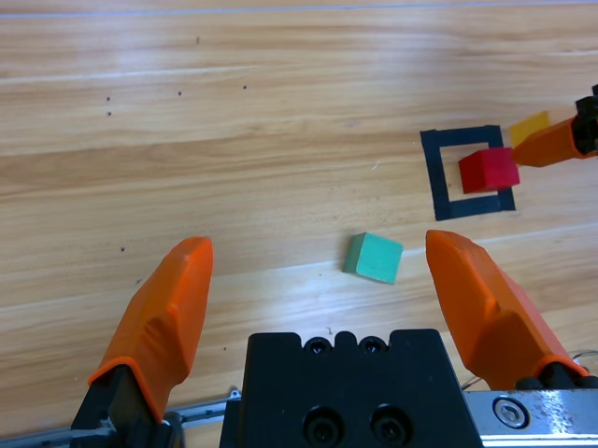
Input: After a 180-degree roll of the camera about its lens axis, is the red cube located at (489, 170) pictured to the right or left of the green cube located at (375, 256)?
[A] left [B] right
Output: A
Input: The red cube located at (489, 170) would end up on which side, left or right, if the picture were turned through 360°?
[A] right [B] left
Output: A
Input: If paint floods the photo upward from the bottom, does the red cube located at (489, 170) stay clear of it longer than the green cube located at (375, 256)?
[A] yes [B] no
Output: A
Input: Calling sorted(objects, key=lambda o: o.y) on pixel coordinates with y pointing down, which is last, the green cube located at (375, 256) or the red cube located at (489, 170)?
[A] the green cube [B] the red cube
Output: A
